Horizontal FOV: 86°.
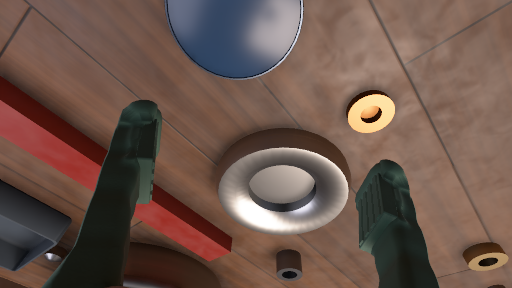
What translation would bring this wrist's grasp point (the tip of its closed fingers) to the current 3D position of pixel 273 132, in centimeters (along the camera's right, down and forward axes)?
(1.5, -1.9, 17.8)

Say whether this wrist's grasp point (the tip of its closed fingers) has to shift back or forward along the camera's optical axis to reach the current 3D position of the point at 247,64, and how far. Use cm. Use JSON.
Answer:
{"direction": "forward", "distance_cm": 13.4}

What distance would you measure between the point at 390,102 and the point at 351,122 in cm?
4.3

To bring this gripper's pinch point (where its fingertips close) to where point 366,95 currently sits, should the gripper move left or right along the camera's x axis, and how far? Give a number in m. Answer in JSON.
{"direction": "right", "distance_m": 0.108}

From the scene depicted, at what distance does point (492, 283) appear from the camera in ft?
1.693

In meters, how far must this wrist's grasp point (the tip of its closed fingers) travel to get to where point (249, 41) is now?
0.158

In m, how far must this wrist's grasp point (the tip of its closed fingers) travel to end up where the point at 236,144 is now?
0.196

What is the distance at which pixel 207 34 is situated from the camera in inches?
10.00

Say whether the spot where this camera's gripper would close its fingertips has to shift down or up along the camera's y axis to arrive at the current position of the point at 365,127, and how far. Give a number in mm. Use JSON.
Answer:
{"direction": "up", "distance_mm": 24}

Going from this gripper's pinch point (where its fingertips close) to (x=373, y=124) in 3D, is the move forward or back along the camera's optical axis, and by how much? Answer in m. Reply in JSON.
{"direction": "forward", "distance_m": 0.164}

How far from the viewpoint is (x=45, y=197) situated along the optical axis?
418 mm

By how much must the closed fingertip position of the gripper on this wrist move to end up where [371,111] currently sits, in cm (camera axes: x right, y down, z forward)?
(12.2, -4.1, 16.5)

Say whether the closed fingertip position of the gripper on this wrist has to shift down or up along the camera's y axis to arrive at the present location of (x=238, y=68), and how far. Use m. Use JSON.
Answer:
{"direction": "up", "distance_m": 0.081}

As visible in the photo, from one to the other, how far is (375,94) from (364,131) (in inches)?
1.81

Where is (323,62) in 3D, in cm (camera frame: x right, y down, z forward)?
(6.7, -8.0, 26.9)

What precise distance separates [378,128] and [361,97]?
0.149 ft

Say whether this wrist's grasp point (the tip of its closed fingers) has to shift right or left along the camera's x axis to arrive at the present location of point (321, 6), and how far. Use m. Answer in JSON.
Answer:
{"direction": "right", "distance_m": 0.052}

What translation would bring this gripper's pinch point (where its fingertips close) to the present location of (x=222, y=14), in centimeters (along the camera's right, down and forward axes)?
(-3.5, -12.0, 10.7)

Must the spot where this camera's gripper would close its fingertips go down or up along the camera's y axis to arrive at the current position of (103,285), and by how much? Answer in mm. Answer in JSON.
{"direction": "down", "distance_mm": 24}

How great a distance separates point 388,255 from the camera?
9.6 centimetres
